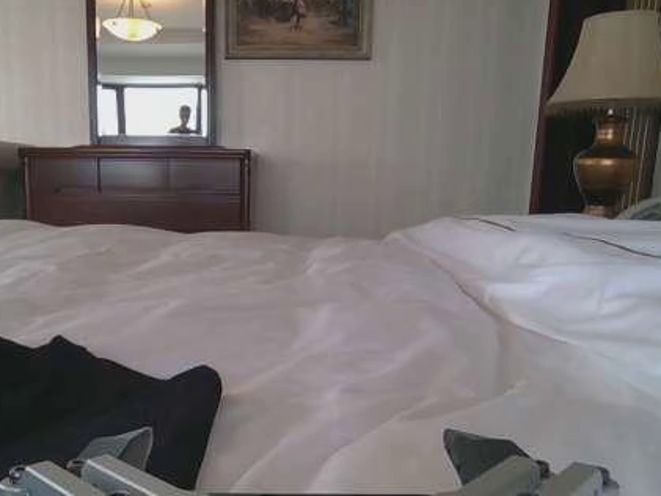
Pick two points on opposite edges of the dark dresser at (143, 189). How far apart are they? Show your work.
Physical span ~ 111.8 cm
Edges: (25, 189), (248, 189)
Apparent span = 248 - 25 = 223 px
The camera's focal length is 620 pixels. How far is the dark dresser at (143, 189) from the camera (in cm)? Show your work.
Distance = focal length * physical span / apparent span = 620 * 111.8 / 223 = 310.8 cm
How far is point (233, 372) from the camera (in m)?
0.530
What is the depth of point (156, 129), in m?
3.418
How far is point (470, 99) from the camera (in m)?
3.345
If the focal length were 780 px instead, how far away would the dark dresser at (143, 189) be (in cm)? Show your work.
Distance = focal length * physical span / apparent span = 780 * 111.8 / 223 = 391.0 cm
